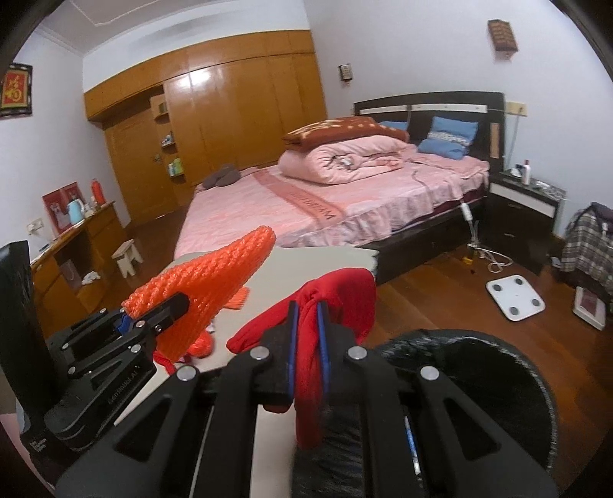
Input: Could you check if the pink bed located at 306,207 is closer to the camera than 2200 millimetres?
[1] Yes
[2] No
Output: 1
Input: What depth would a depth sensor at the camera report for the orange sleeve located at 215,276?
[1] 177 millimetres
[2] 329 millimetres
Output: 1
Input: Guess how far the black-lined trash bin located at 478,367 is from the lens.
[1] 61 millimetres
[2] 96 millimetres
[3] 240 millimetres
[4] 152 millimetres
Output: 3
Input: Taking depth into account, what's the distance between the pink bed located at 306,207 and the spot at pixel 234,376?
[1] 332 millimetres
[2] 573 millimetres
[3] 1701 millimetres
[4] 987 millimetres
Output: 4
